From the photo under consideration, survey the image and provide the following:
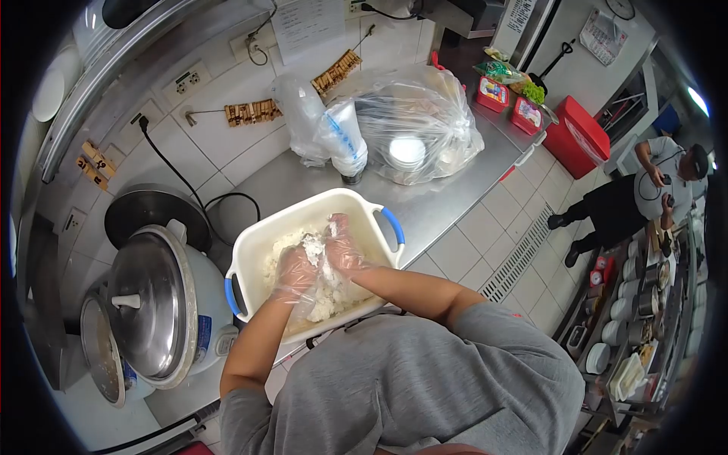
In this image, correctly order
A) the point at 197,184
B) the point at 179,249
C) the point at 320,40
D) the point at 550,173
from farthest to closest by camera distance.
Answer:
the point at 550,173, the point at 197,184, the point at 320,40, the point at 179,249

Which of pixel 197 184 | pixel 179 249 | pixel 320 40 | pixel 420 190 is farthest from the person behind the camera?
pixel 420 190

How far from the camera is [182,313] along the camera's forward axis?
369mm

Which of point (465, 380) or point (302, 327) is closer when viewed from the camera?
point (465, 380)

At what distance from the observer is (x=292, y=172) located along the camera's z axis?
0.820m

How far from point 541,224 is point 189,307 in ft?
7.317

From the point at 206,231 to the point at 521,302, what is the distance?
192.7 cm

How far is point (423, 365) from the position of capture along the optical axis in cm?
21.5

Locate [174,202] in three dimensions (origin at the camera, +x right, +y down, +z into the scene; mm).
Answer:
(-742, -97, 658)

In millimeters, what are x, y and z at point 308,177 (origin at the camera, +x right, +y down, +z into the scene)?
(-230, -192, 854)

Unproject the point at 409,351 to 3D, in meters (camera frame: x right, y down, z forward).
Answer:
(0.046, 0.140, 0.236)

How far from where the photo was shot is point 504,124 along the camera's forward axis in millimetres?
975

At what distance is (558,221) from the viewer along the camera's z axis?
1.551m

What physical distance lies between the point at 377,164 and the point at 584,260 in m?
2.060

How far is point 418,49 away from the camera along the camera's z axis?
760mm

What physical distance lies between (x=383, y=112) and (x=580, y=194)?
209.5 cm

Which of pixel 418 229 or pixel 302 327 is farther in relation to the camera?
pixel 418 229

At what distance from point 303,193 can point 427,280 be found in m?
0.654

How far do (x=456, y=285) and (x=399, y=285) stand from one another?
0.338 ft

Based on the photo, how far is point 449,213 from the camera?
0.760 meters

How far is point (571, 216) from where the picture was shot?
144.3 centimetres

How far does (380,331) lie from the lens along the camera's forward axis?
0.284 m

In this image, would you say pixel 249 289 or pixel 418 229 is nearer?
pixel 249 289
